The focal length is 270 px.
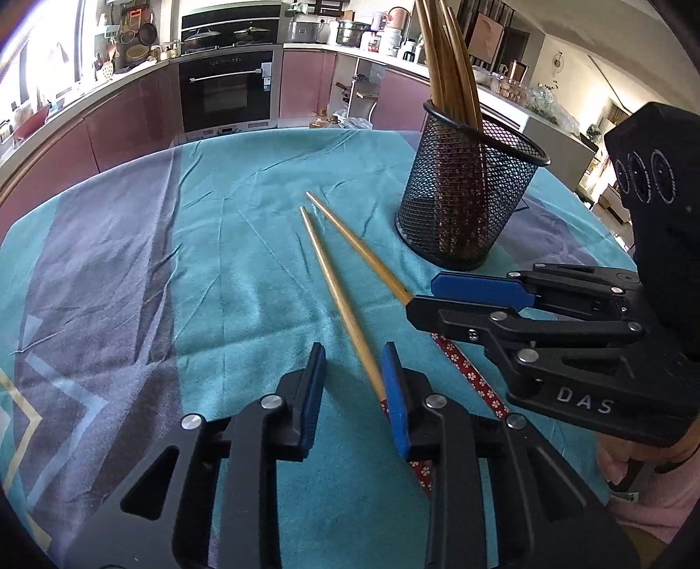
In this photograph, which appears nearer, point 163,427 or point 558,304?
point 163,427

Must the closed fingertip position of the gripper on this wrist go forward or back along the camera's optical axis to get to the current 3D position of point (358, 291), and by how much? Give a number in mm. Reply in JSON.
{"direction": "forward", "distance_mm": 24}

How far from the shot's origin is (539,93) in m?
0.665

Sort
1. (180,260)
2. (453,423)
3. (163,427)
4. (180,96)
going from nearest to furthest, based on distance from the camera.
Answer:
(453,423), (163,427), (180,260), (180,96)

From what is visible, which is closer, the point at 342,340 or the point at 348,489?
the point at 348,489

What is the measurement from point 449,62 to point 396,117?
1.107m

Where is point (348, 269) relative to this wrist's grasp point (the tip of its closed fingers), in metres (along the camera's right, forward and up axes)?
(-0.002, 0.033, 0.043)

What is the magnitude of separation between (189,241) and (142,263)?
3.7 cm

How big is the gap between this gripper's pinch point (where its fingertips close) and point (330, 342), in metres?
0.012

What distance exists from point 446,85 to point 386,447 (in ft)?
0.706

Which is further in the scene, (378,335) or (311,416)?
(378,335)

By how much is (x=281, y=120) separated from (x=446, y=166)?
238.9 centimetres

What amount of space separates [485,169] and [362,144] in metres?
0.182

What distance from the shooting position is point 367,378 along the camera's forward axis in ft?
0.404

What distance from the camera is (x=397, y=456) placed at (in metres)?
0.101

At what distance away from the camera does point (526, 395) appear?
68 mm

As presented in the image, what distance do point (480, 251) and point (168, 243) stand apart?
8.52 inches

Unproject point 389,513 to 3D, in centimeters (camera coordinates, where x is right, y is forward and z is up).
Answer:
(1.6, 8.2, -9.8)

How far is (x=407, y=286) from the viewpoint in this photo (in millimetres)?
163

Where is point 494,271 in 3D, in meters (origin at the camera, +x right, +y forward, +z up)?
(0.109, 0.186, 0.009)

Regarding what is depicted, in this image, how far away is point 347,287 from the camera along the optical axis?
15.5cm

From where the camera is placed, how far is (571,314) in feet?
0.349

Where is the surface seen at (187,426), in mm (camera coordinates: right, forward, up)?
(-49, 61, -43)

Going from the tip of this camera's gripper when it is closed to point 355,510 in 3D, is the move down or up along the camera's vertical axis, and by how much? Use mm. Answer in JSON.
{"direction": "down", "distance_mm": 60}

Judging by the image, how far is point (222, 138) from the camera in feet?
0.755

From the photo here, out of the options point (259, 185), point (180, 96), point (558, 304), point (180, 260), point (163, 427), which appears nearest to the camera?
point (163, 427)

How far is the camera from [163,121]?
1.408 m
